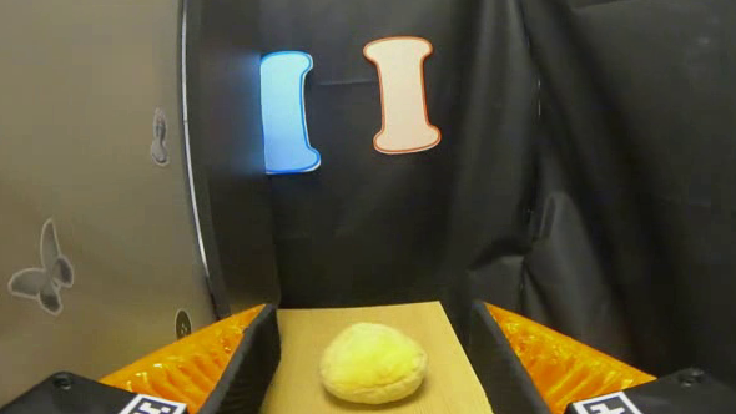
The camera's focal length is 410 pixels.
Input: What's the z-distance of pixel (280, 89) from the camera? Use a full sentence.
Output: Pixel (280, 89) has a depth from the camera of 33 in.
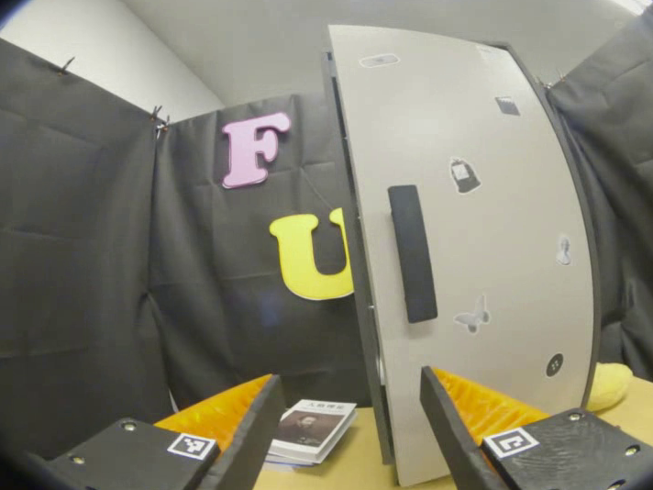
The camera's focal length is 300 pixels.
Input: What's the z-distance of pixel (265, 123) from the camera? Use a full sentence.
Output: Pixel (265, 123) has a depth from the camera of 44 in.
